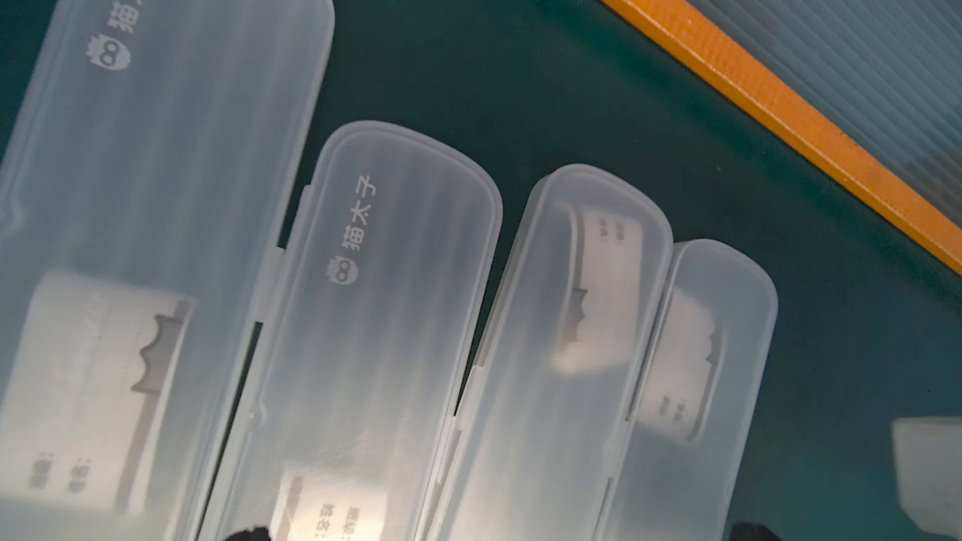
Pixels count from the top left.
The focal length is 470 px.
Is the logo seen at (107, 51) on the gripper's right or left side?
Left
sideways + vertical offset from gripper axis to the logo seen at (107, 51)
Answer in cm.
12.2cm to the left; 7.6cm up
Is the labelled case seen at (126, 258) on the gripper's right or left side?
Left
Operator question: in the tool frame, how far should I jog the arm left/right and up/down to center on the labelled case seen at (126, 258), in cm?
11.9cm to the left; 2.1cm up
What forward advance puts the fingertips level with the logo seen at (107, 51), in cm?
Roughly 9.3cm
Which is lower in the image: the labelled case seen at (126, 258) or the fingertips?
The fingertips
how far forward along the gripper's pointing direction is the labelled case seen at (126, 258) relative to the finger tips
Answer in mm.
Roughly 70mm
